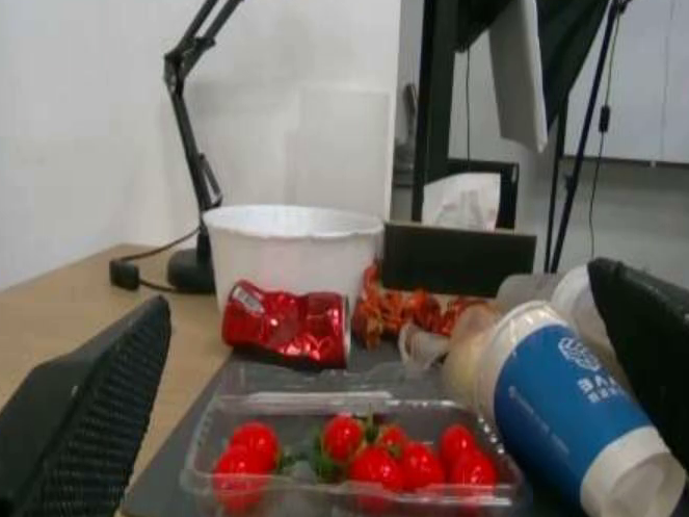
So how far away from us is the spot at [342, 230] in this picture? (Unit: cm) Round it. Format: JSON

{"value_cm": 70}

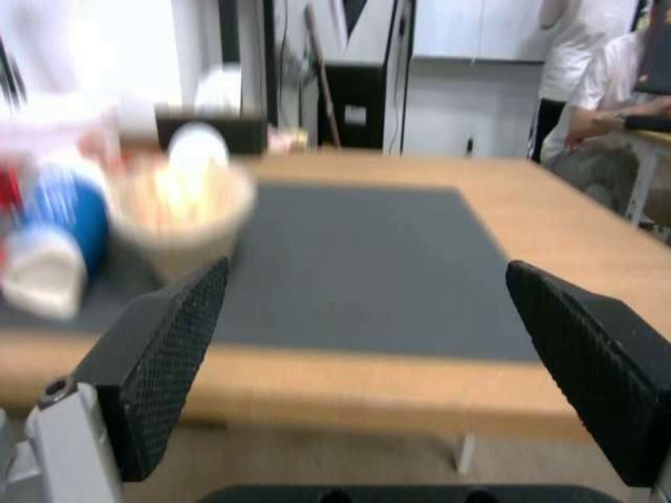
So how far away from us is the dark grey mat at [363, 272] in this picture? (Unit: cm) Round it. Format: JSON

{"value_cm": 37}

